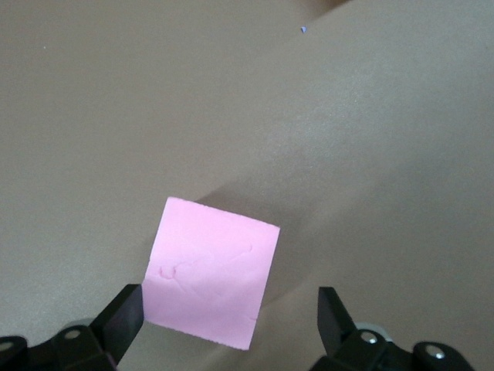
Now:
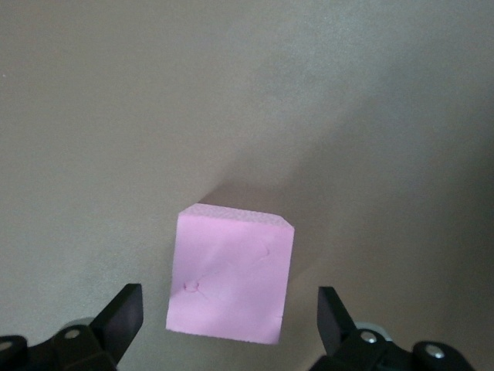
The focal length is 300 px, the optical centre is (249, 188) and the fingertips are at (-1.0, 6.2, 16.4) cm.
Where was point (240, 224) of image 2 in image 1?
[227, 215]
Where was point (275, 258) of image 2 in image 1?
[257, 255]
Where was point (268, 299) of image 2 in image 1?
[244, 298]
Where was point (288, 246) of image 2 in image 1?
[271, 244]
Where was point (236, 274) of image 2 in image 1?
[215, 266]
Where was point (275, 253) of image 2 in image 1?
[258, 249]
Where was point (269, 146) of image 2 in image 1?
[271, 166]
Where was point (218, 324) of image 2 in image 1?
[188, 318]
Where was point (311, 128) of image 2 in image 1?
[312, 159]
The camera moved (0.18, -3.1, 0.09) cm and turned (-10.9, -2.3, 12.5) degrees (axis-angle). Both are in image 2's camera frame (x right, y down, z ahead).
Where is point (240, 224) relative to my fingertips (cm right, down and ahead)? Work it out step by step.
Same point in image 1: (227, 215)
Lens distortion: small
With the camera's turn undone = (227, 215) rotated by (10.9, 2.3, -12.5) degrees = (239, 161)
Disparity in y = 161 - 224 = -63 px
Pixels from centre = 161 - 188 = -27 px
Depth = (focal length * move down - pixels from centre * move ahead) / disparity = (300 * (-3.1) - (-27) * 0.09) / (-63) = (-930 - (-2.43)) / (-63) = -927.57 / (-63) = 14.7 cm
Right of the camera = (x - centre x) * depth / focal length = (240 - 249) * 14.7 / 300 = -0.4 cm
Down from the camera = (y - centre y) * depth / focal length = (224 - 188) * 14.7 / 300 = 1.8 cm
Offset = (right, down, depth) - fingertips = (-0.4, 1.8, 14.7) - (-1.0, 6.2, 16.4) = (0.6, -4.4, -1.7) cm
Is that point where the fingertips would close? no
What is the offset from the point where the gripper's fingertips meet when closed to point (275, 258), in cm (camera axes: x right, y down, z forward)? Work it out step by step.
Same point in image 1: (257, 255)
Lens distortion: small
With the camera's turn undone = (257, 255) rotated by (10.9, 2.3, -12.5) degrees = (277, 193)
Disparity in y = 193 - 258 = -65 px
Pixels from centre = 193 - 188 = 5 px
Depth = (focal length * move down - pixels from centre * move ahead) / disparity = (300 * (-3.1) - 5 * 0.09) / (-65) = (-930 - 0.45) / (-65) = -930.45 / (-65) = 14.3 cm
Right of the camera = (x - centre x) * depth / focal length = (275 - 249) * 14.3 / 300 = 1.2 cm
Down from the camera = (y - centre y) * depth / focal length = (258 - 188) * 14.3 / 300 = 3.3 cm
Offset = (right, down, depth) - fingertips = (1.2, 3.3, 14.3) - (-1.0, 6.2, 16.4) = (2.2, -2.9, -2.1) cm
Is that point where the fingertips would close? no
